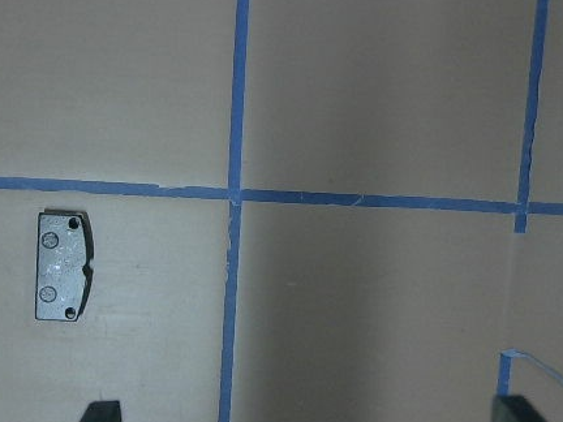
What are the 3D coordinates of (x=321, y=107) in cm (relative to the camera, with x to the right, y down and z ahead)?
(3.3, -8.5, 49.5)

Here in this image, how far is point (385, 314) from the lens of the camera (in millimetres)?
522

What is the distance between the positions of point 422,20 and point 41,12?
30.8cm

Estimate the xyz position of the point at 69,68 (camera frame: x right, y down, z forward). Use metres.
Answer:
(-0.171, -0.115, 0.477)

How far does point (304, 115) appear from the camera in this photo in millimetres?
495

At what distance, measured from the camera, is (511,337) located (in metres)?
0.53

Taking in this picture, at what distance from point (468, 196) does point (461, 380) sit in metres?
0.16

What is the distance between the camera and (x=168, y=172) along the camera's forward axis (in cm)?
49.3

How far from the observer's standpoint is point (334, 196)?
1.658 feet

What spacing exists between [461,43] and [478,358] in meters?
0.27

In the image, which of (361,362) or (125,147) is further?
(361,362)

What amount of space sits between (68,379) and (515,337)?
0.38 meters

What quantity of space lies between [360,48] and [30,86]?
10.59 inches

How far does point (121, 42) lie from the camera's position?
0.48 meters

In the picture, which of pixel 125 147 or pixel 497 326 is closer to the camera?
pixel 125 147

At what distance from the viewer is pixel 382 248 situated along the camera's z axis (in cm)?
51.4

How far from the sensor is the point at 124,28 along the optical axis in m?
0.48

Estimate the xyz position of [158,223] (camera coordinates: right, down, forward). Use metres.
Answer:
(-0.102, 0.010, 0.498)

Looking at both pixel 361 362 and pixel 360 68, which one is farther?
pixel 361 362

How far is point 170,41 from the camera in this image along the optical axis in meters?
0.48

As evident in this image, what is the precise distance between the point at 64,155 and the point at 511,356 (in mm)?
416
